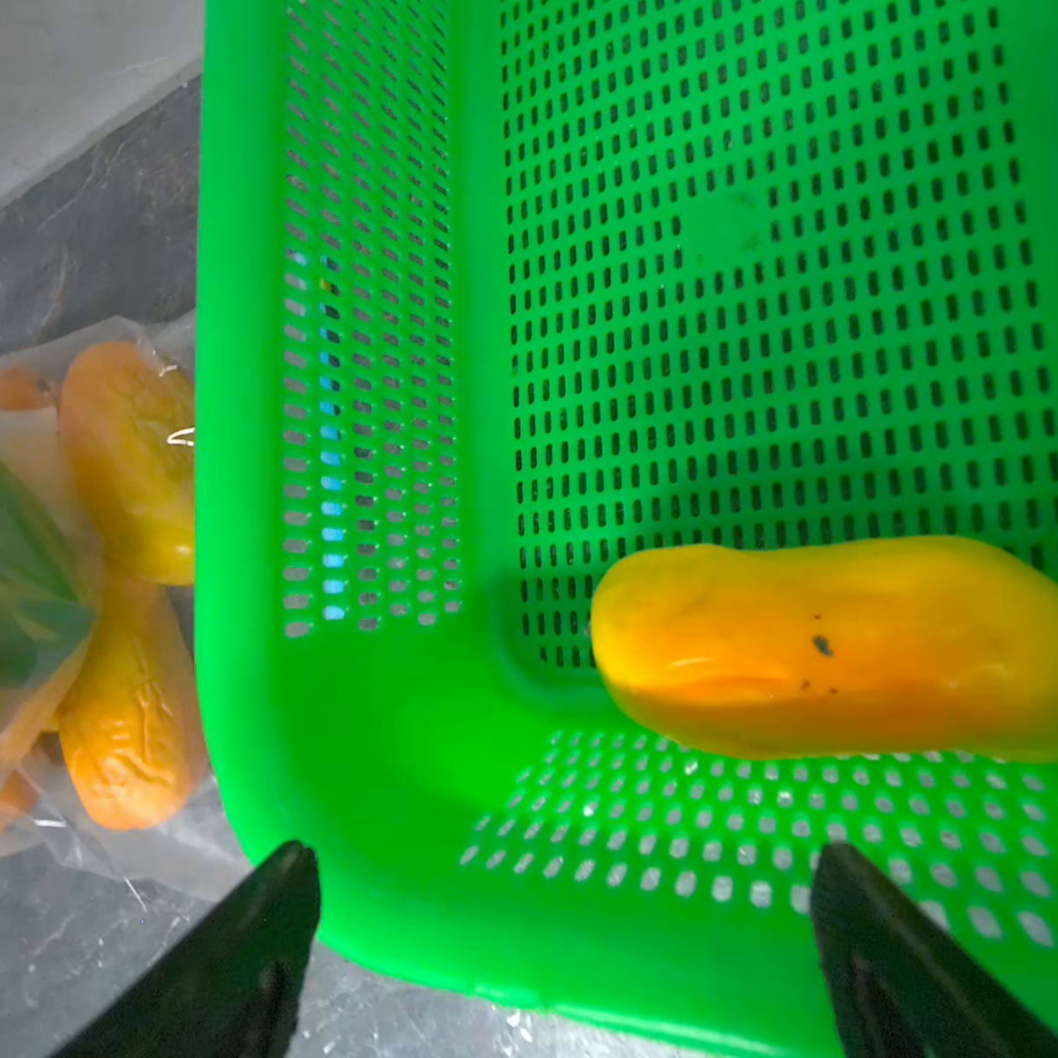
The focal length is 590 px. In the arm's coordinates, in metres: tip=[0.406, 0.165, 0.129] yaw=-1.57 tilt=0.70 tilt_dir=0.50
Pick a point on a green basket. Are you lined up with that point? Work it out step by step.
Green basket: pixel (643, 273)
Where the gripper would land if lowered straight down: (675, 768)
Gap right in the picture ~ -0.016 m
Gap up in the picture ~ 0.151 m
Picture right, in the arm's axes = (cos(yaw), sin(yaw)) = (cos(-1.57), sin(-1.57)) = (0.001, -1.000)
Picture up, in the arm's axes = (-sin(yaw), cos(yaw)) = (1.000, 0.001)
Move = gap right * picture right + gap up * picture up = -0.016 * (0.001, -1.000) + 0.151 * (1.000, 0.001) = (0.151, 0.016) m
New position = tip + move = (0.406, 0.165) + (0.151, 0.016) = (0.557, 0.181) m
Length of the move = sqrt(0.151**2 + 0.016**2) = 0.152 m
Lined up (within 0.02 m)? 0.152 >= 0.02, so no
